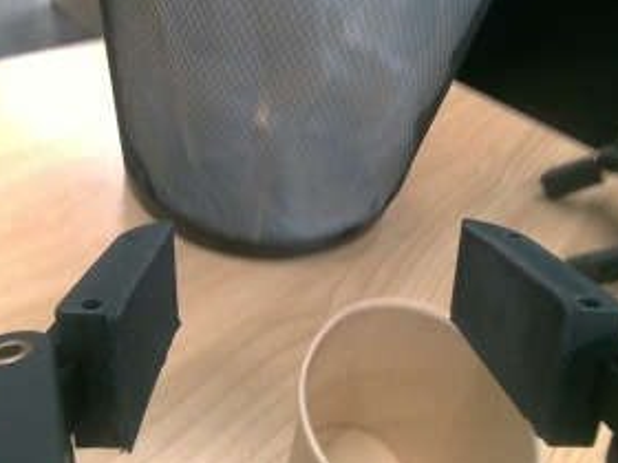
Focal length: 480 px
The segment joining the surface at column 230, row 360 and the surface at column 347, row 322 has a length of 9 cm.
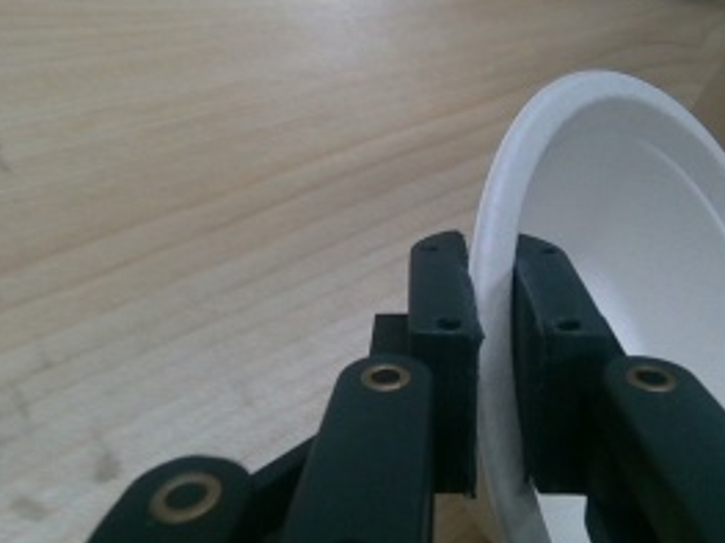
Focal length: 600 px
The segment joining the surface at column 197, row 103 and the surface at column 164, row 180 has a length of 3 cm.
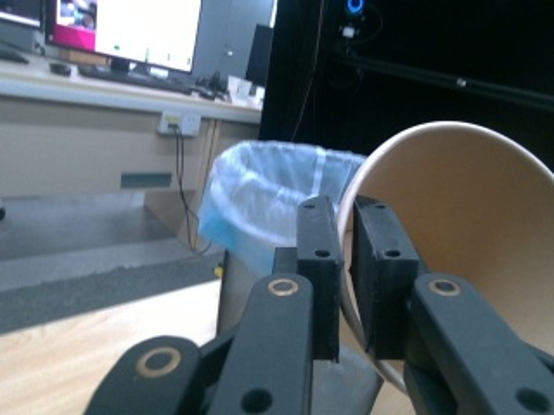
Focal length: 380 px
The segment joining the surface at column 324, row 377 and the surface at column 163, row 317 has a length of 28 cm.
